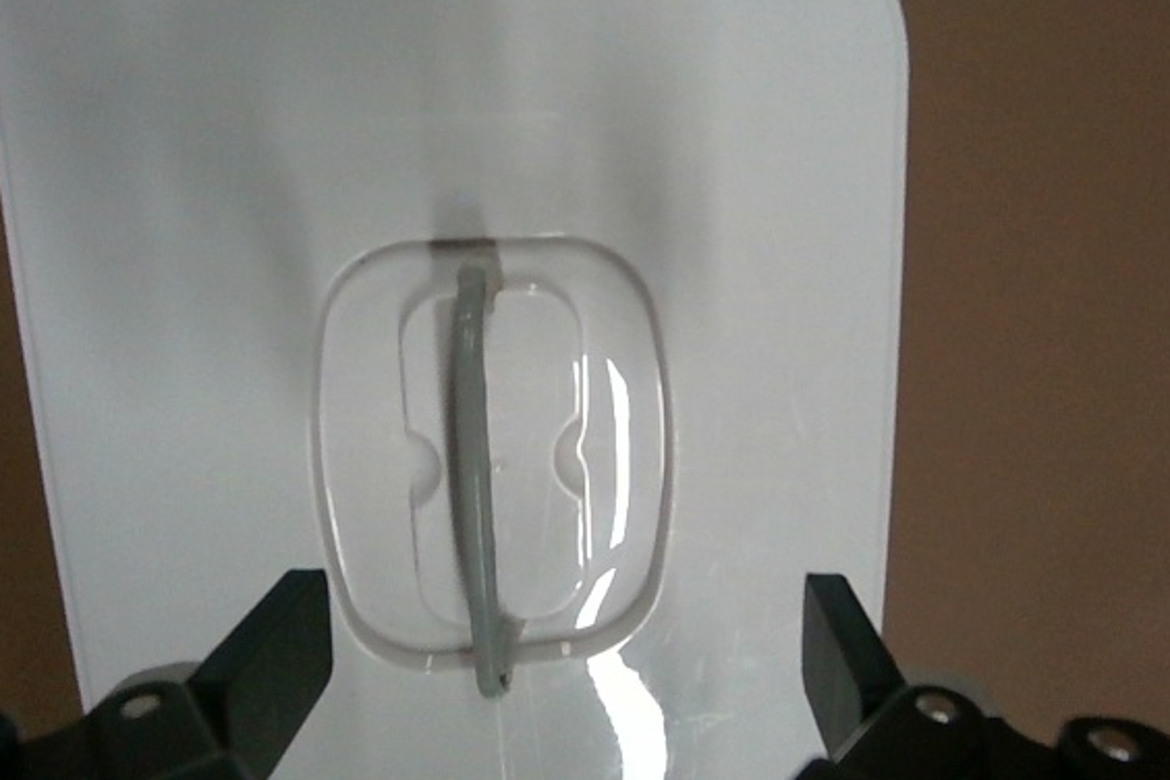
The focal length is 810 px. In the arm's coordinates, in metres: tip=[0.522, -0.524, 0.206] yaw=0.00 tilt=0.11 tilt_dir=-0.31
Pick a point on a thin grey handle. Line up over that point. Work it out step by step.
Thin grey handle: pixel (478, 279)
Going straight down, the gripper lands at: (562, 528)
Gap right in the image ≈ -0.019 m
Gap up in the image ≈ 0.068 m
Image right, in the arm's axes = (cos(yaw), sin(yaw)) = (cos(0.00), sin(0.00)) = (1.000, 0.000)
Image up, in the arm's axes = (-sin(yaw), cos(yaw)) = (0.000, 1.000)
Move = gap right × image right + gap up × image up = -0.019 × (1.000, 0.000) + 0.068 × (0.000, 1.000) = (-0.019, 0.068) m
Goal = tip + move = (0.522, -0.524) + (-0.019, 0.068) = (0.503, -0.456) m
Distance to move = √((-0.019)² + 0.068²) = 0.071 m
Lined up already (within 0.02 m)? 0.071 ≥ 0.02, so no
